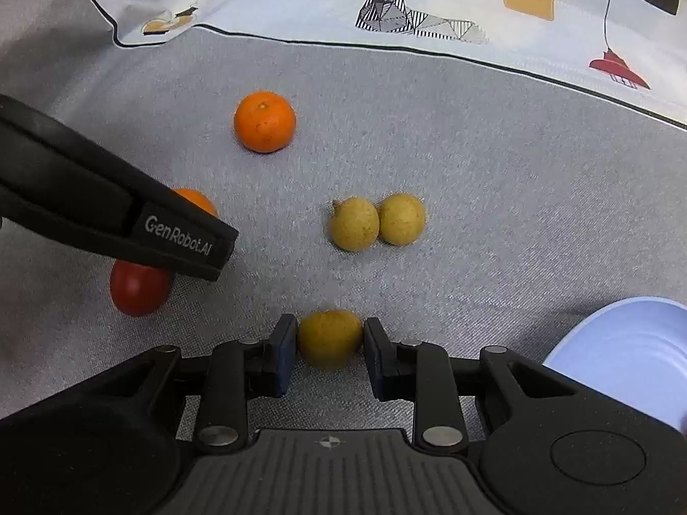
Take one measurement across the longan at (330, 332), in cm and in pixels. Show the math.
Real span ≈ 2.3 cm
Edges: (330, 310), (330, 370)
Span in pixels = 370 − 310 = 60 px
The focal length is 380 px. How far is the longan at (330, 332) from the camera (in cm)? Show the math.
Distance from the camera = focal length × real span ÷ span in pixels = 380 × 2.3 ÷ 60 = 14.6 cm
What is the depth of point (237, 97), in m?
0.260
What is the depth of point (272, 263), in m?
0.195
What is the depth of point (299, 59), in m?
0.284
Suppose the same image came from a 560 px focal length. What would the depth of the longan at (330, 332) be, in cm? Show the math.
Distance from the camera = focal length × real span ÷ span in pixels = 560 × 2.3 ÷ 60 = 21.5 cm
